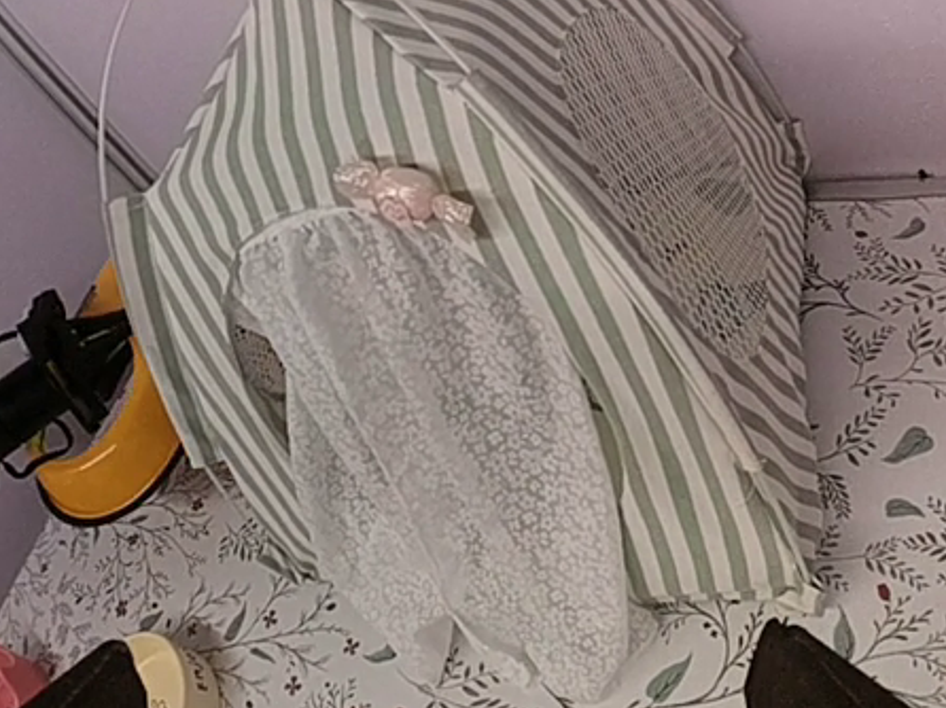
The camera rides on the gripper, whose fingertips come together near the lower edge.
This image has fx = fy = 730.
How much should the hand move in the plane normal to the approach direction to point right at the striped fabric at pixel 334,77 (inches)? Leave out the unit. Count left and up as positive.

(1.7, 2.2)

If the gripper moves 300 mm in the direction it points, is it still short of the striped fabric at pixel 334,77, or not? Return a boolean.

false

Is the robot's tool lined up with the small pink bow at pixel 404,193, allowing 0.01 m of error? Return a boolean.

false

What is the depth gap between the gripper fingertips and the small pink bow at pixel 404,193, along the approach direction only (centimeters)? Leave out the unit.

18.2

